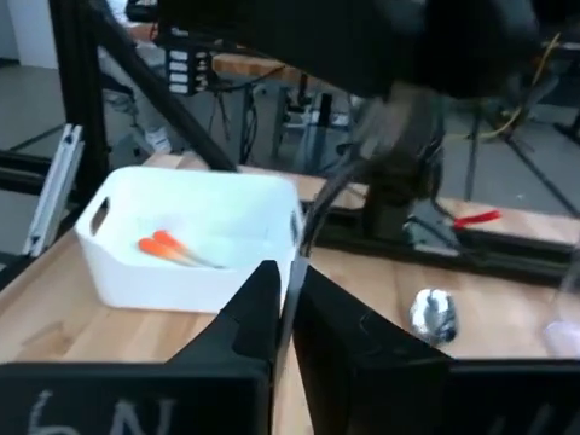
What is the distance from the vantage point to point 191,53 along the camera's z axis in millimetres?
1555

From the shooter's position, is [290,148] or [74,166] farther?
[290,148]

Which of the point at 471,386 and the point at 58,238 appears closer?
the point at 471,386

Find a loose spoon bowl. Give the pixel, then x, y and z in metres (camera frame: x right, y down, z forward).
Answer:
(434, 313), at (0.132, 0.089, 0.376)

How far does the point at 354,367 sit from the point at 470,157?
3.584 m

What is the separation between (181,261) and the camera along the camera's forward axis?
413mm

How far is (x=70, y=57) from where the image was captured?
39.5 centimetres

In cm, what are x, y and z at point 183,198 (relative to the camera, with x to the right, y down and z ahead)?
(-12.1, -2.1, 43.2)

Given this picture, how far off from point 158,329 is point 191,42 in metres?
1.465

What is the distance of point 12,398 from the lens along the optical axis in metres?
0.033

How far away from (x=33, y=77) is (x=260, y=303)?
514.6 cm

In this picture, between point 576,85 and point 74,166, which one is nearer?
point 74,166

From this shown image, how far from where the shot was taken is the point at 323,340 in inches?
3.10

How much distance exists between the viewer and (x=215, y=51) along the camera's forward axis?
153.5 cm

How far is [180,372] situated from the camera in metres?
0.034

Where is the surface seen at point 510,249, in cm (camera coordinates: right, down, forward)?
(26.1, 3.8, 49.1)

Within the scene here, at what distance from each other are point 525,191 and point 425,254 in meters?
2.799

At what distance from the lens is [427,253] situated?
0.461 meters
